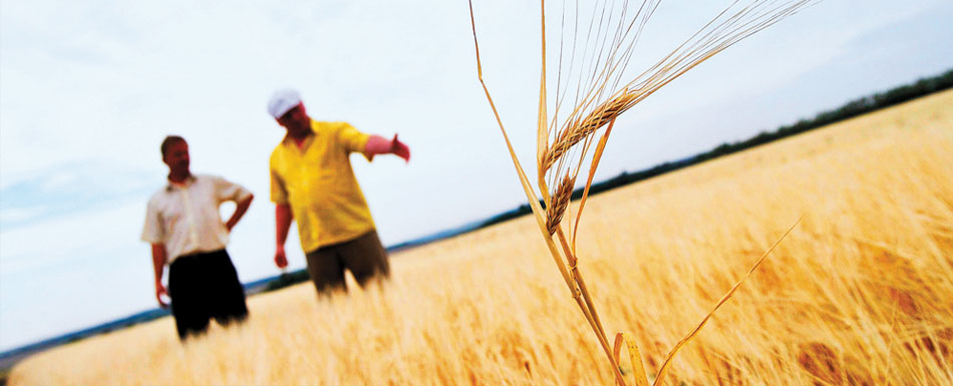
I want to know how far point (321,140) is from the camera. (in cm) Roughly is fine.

262 centimeters

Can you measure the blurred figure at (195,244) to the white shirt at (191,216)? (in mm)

167 millimeters

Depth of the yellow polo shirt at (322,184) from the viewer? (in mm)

2592 millimeters

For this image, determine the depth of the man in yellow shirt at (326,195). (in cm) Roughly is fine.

259 centimeters

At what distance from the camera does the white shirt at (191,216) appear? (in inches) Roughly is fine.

106 inches

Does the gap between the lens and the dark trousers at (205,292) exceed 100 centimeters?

Yes

